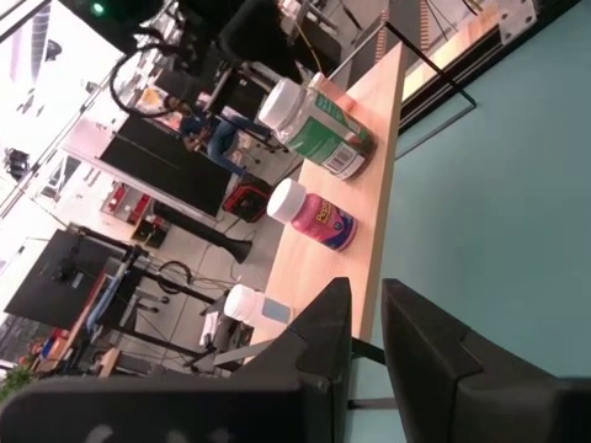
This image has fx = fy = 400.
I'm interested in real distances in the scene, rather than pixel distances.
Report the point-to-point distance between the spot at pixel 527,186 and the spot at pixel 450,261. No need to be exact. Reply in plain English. Straight line: 5 in.
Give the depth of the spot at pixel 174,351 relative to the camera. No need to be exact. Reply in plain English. Close to 137 in.
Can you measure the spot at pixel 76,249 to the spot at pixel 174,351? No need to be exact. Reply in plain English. Estimated: 45 in.
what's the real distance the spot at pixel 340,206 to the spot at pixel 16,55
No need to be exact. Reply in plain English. Roughly 176 in in a straight line.
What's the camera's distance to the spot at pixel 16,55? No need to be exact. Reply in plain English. Depth: 149 in.
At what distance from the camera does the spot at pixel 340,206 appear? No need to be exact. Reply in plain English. I'd estimate 17 in.
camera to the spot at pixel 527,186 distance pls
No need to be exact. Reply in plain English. About 16 in from the camera.
